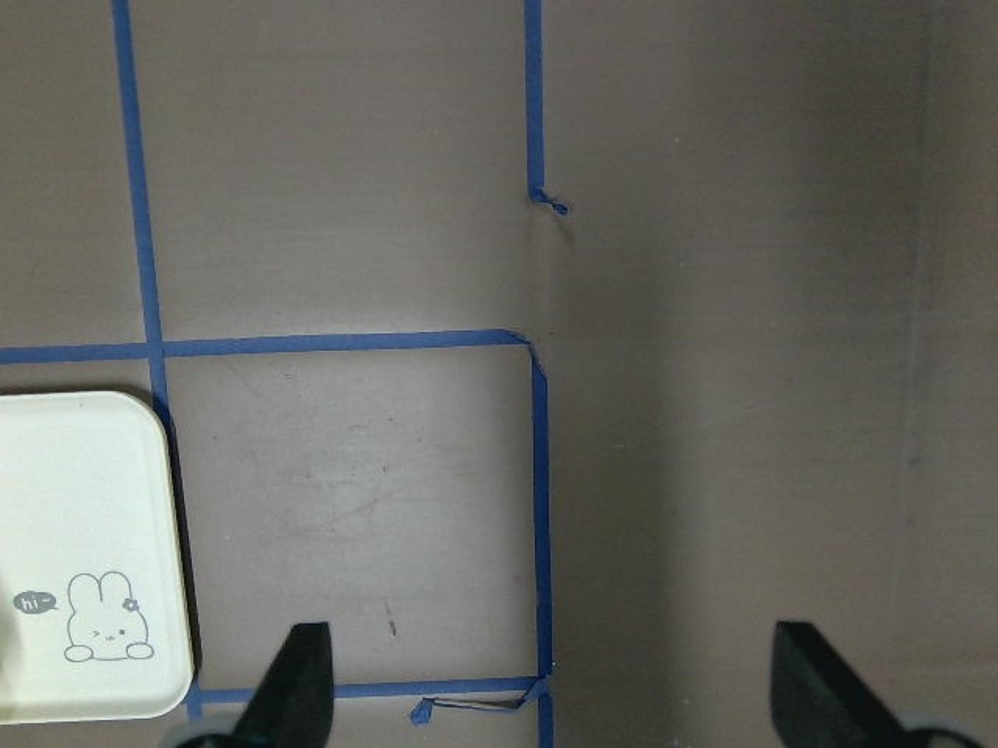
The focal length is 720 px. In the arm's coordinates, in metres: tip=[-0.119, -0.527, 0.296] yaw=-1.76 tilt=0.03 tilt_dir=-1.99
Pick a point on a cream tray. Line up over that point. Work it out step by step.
Cream tray: pixel (95, 516)
Spot straight below the gripper: (513, 410)
Offset right in the picture ≈ -0.271 m
Offset up in the picture ≈ -0.063 m
Picture right, in the arm's axes = (cos(yaw), sin(yaw)) = (cos(-1.76), sin(-1.76)) = (-0.188, -0.982)
Picture up, in the arm's axes = (-sin(yaw), cos(yaw)) = (0.982, -0.188)
Move = offset right × picture right + offset up × picture up = -0.271 × (-0.188, -0.982) + (-0.063) × (0.982, -0.188) = (-0.011, 0.278) m
New position = tip + move = (-0.119, -0.527) + (-0.011, 0.278) = (-0.130, -0.249) m
Distance to move = √((-0.011)² + 0.278²) = 0.278 m
Already lined up (within 0.02 m)? 0.278 ≥ 0.02, so no
